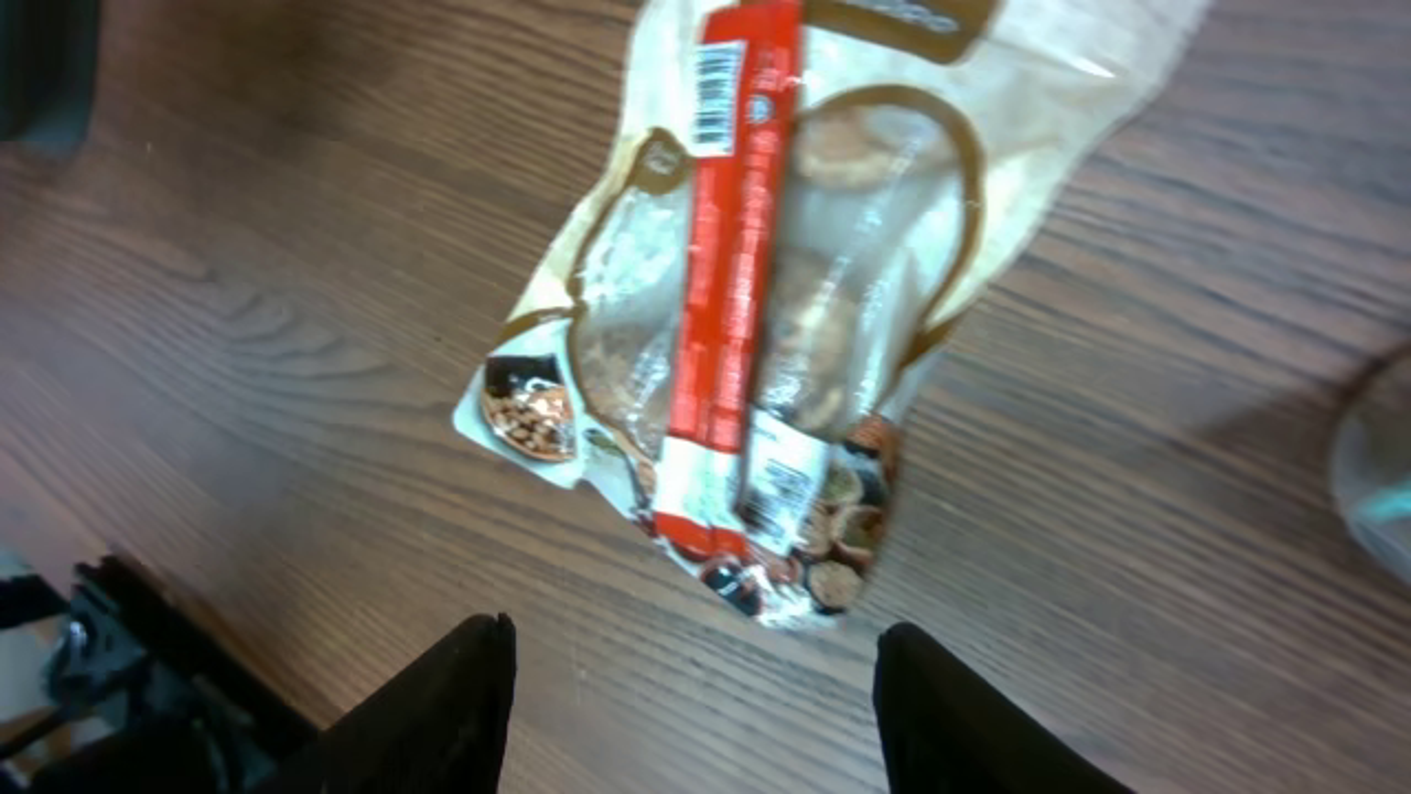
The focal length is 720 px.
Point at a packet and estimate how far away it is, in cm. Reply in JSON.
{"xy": [938, 102], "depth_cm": 18.2}
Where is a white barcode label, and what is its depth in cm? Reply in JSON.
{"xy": [785, 451], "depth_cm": 20.7}
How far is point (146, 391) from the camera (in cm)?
40.7
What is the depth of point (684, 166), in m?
0.234
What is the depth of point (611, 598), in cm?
28.0
